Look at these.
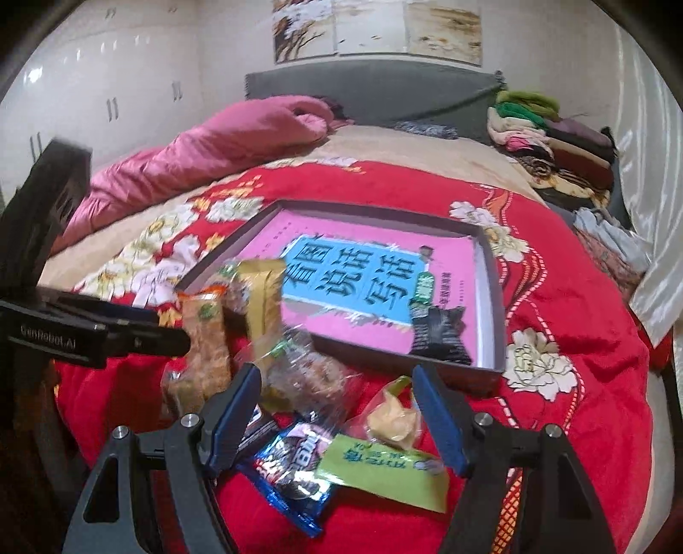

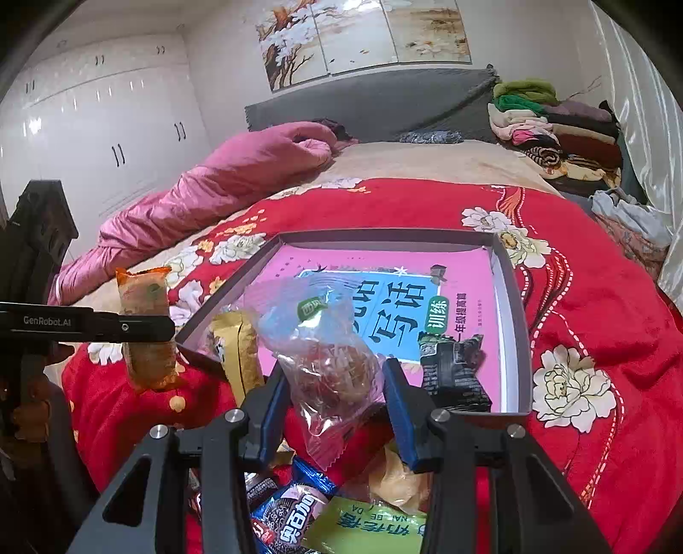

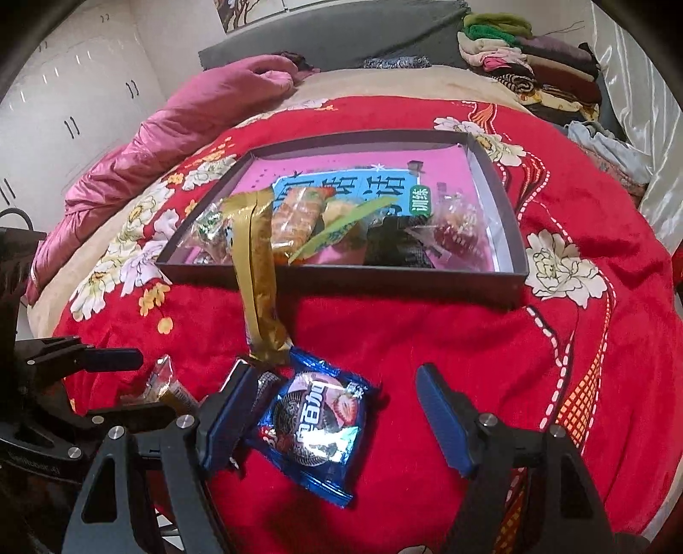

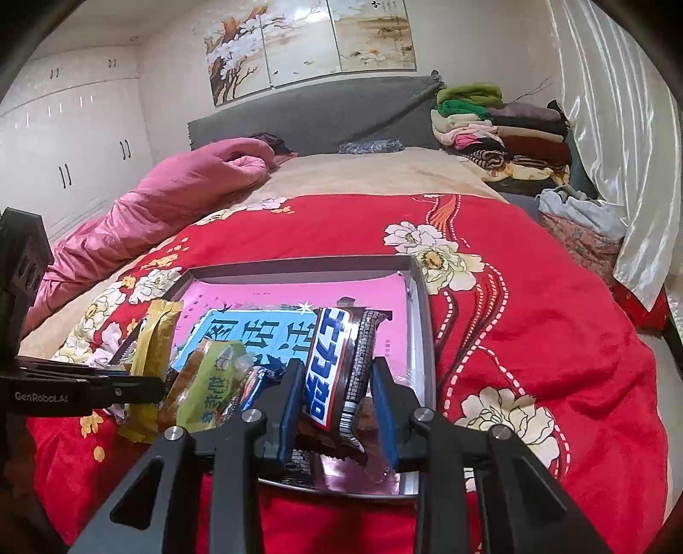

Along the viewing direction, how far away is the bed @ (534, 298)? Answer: 204 mm
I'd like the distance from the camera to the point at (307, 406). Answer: 105 mm
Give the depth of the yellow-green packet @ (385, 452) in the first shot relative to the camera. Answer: 138 mm
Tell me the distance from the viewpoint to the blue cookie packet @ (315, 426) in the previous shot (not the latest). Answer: 120 mm
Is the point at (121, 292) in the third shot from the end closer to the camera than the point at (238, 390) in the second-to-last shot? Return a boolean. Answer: false
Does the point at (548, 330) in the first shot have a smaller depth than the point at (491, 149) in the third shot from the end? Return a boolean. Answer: true
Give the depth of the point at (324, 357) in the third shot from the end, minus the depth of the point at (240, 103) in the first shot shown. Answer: -560 mm
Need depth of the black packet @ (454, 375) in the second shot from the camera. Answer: 144 mm
